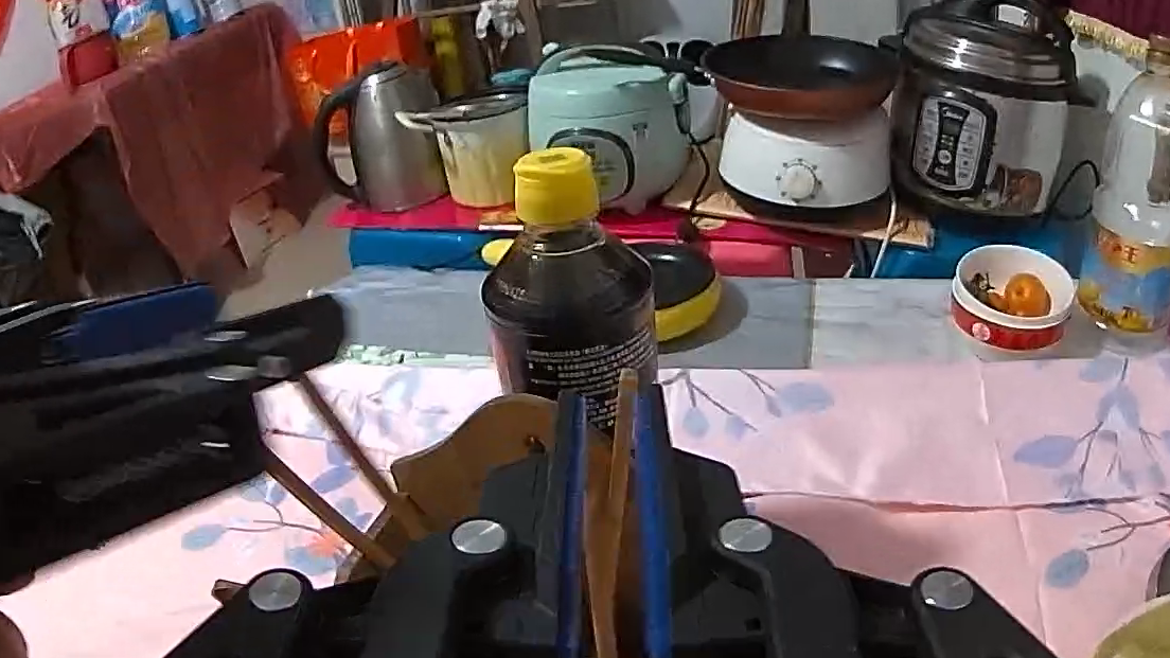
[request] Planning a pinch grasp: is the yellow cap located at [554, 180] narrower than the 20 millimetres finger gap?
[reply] No
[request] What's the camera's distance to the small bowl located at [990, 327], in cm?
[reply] About 48.1 centimetres
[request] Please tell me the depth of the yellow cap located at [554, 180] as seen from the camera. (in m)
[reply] About 0.258 metres
